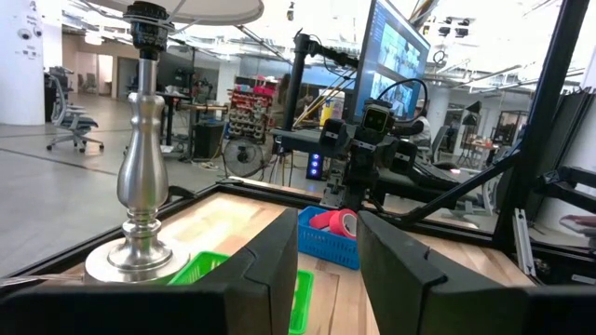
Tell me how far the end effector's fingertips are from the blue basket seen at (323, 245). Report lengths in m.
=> 0.413 m
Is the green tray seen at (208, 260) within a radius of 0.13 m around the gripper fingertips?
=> No
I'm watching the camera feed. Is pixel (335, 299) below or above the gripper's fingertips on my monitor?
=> Below
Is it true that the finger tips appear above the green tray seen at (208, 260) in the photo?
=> Yes
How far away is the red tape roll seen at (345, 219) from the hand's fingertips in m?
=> 0.426 m
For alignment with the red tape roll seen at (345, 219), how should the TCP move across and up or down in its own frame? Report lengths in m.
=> 0.066 m right, 0.204 m down
